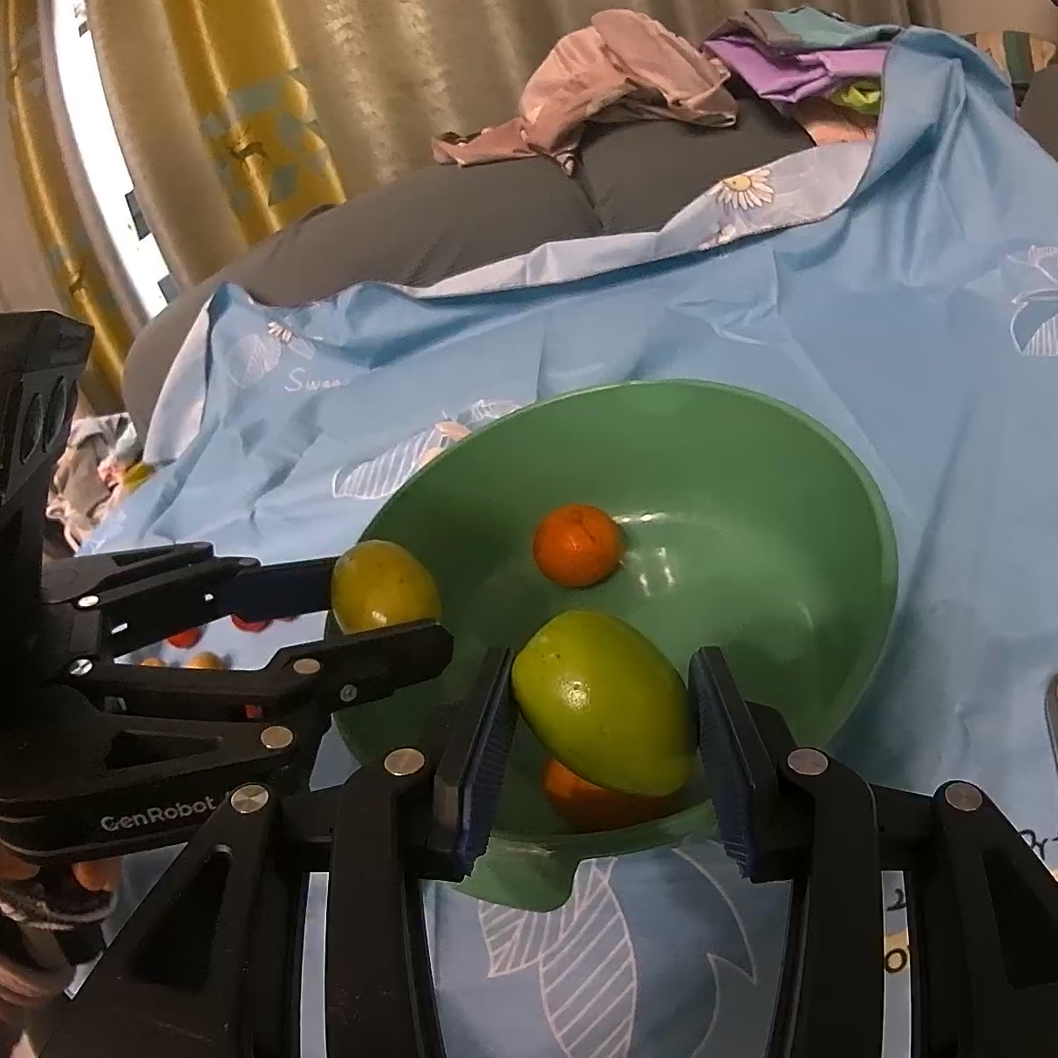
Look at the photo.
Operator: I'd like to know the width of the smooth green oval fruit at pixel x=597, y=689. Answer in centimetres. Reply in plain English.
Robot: Roughly 3.0 cm.
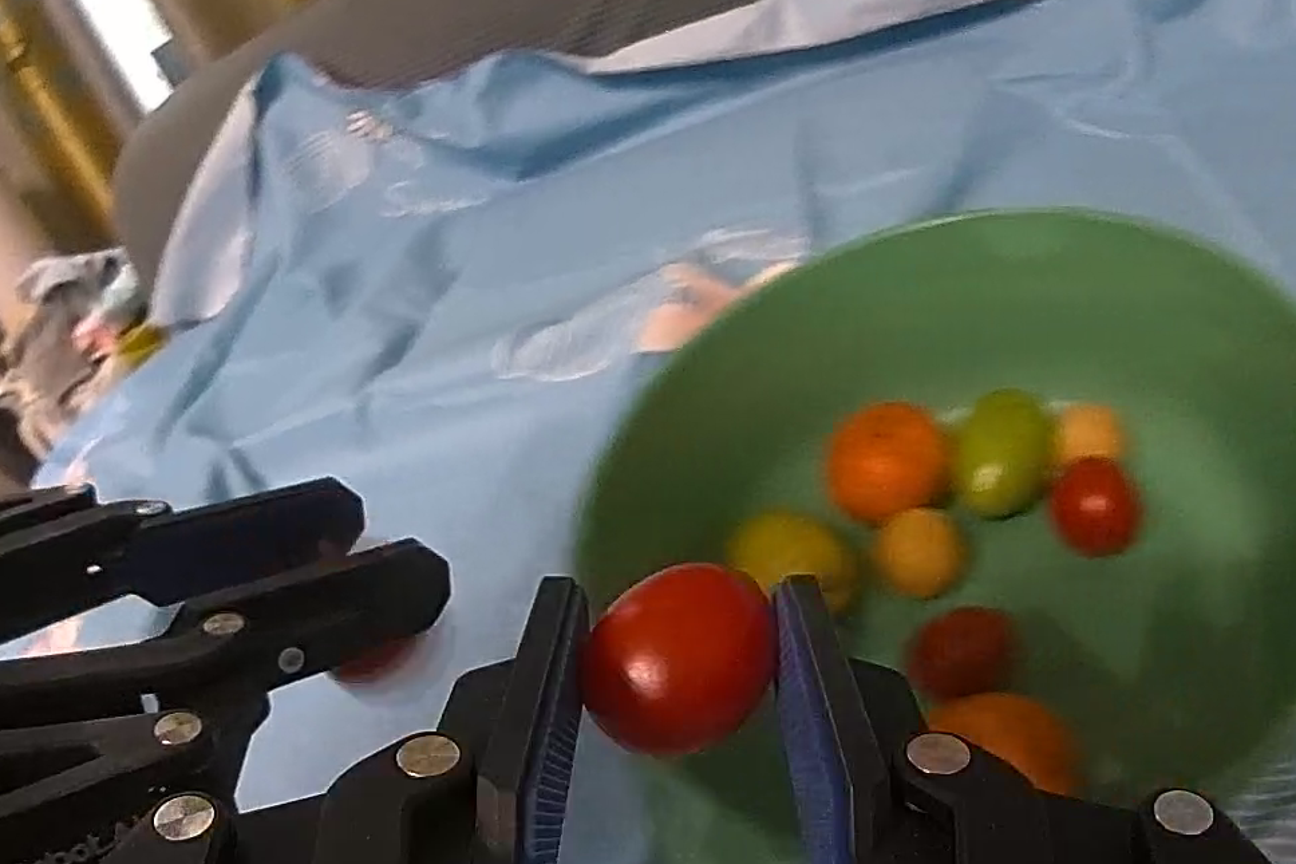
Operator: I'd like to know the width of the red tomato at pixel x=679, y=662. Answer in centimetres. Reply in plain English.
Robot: Roughly 2.9 cm.
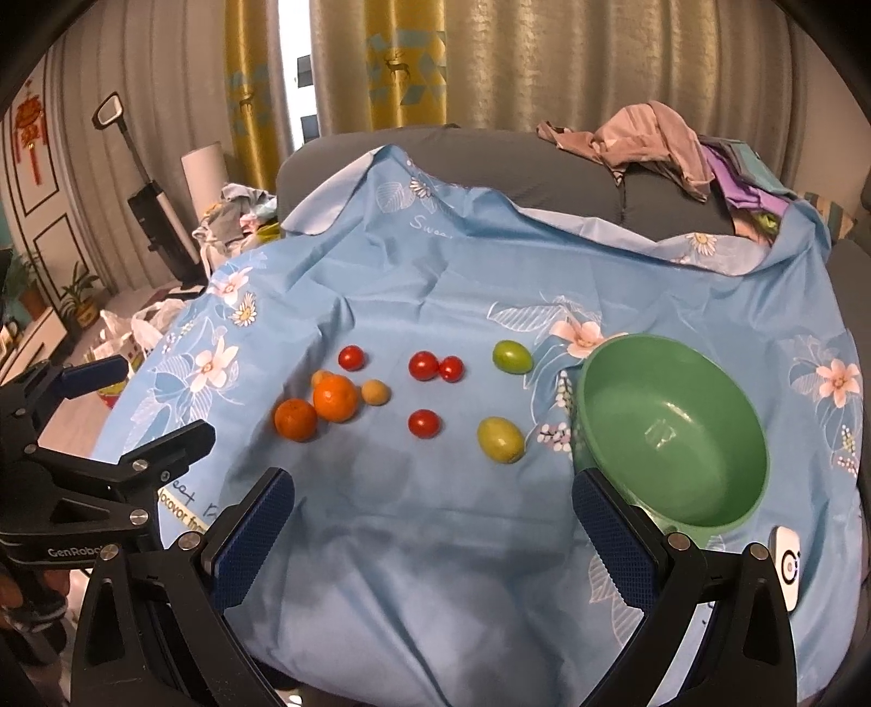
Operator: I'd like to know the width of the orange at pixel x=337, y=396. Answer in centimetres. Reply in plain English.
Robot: Roughly 4.5 cm.
